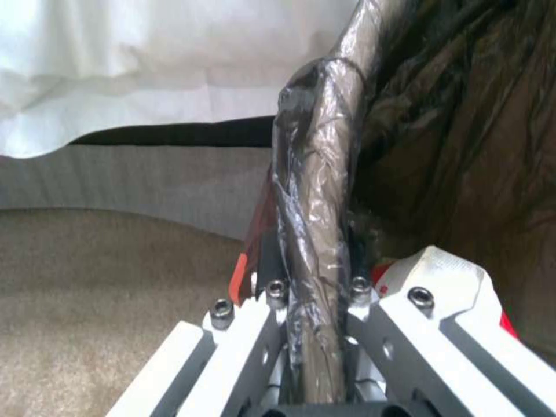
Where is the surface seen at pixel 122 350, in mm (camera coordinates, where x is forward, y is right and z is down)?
(396, -218, 149)

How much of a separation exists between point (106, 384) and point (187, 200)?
0.724 feet

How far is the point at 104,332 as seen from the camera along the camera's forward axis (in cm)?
40.6

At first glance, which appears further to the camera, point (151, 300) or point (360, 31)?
point (151, 300)

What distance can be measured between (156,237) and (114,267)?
0.073 meters

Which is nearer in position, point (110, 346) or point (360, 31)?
point (360, 31)

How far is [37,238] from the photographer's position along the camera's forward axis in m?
0.468

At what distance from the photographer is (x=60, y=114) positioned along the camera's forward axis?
22.4cm

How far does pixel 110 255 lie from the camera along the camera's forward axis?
468 mm

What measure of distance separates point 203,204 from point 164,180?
0.220 feet

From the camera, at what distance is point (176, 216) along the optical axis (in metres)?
0.490

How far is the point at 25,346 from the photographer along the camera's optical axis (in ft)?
1.261

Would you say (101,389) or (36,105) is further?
(101,389)

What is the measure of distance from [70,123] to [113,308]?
266mm

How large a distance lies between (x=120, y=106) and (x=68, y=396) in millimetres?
305

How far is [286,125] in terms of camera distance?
132mm

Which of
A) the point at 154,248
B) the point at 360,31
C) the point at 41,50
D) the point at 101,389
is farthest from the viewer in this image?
the point at 154,248

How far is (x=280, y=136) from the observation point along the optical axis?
131 millimetres

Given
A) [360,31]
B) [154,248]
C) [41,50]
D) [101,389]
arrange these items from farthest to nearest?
[154,248] → [101,389] → [41,50] → [360,31]

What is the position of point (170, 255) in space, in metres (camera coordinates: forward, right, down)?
(0.476, -0.179, 0.058)

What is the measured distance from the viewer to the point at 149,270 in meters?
0.461

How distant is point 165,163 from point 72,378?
0.818 feet

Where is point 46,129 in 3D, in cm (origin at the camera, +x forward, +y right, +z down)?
(22.5, -18.5, -4.9)
